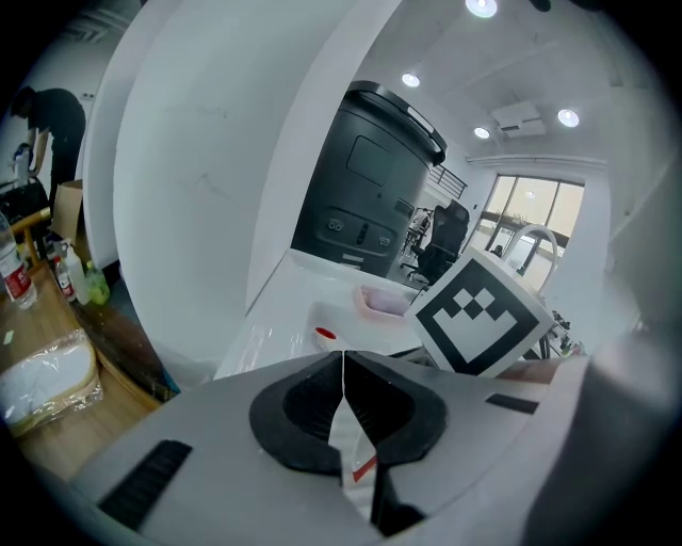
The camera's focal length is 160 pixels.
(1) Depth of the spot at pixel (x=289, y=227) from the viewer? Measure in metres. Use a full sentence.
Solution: Looking through the camera, the spot at pixel (x=289, y=227) is about 0.271 m away.
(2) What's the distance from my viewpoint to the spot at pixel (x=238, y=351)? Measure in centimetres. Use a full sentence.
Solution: Relative to the camera, the spot at pixel (x=238, y=351) sits at a depth of 12.5 cm.
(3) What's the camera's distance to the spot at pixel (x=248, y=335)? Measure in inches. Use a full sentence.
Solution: The depth of the spot at pixel (x=248, y=335) is 5.6 in.
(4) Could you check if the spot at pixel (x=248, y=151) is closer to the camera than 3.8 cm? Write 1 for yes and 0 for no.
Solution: 0
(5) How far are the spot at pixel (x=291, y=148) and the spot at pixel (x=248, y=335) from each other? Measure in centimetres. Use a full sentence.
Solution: The actual distance between the spot at pixel (x=291, y=148) and the spot at pixel (x=248, y=335) is close to 18.5 cm.
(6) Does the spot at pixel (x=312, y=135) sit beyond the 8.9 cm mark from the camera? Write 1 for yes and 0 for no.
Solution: 1
